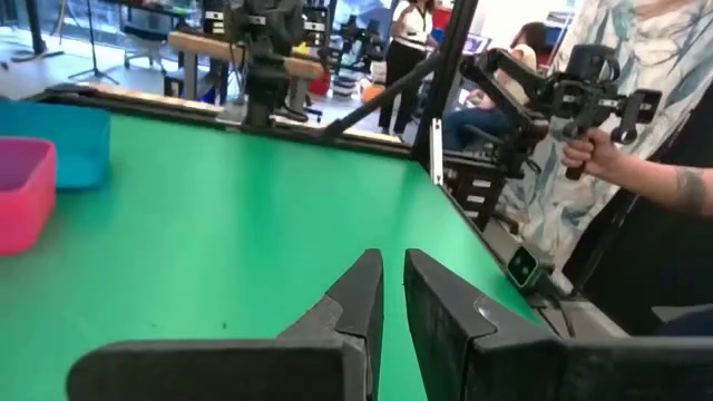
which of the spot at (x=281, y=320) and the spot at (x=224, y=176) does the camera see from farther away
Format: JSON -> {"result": "spot at (x=224, y=176)"}
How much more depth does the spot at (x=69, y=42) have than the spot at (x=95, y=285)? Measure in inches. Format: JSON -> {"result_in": 109.1}
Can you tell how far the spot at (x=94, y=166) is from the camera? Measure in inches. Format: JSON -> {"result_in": 18.6}
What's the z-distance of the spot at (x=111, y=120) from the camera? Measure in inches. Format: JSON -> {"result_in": 25.2}
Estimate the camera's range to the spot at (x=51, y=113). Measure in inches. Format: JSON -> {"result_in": 19.6}
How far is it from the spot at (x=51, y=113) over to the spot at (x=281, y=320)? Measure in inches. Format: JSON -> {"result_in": 18.1}
